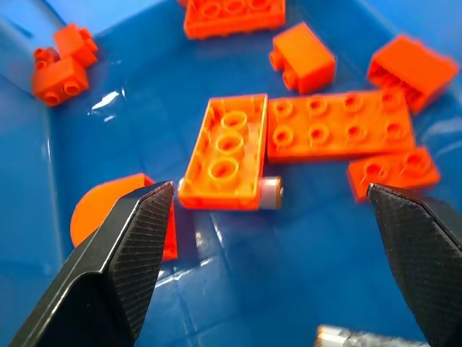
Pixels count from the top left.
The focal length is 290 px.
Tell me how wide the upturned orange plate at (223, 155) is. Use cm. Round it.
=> approx. 3 centimeters
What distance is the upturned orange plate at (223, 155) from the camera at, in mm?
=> approx. 131 millimeters
